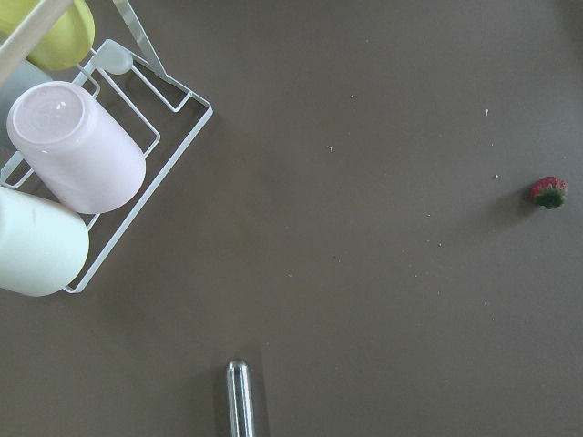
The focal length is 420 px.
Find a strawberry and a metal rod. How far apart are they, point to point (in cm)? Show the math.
Strawberry: at (549, 191), depth: about 41.8 cm
Metal rod: at (238, 369), depth: about 38.9 cm
Gap in the image plane: about 34.6 cm
Depth gap = 41.8 - 38.9 = 2.9 cm
Distance = sqrt(gap in the image plane^2 + depth gap^2) = sqrt(34.6^2 + 2.9^2) = 34.7 cm
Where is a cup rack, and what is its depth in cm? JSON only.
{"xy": [150, 61], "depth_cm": 41.2}
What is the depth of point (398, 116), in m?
0.45
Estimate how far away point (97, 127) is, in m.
0.28
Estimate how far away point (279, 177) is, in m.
0.43
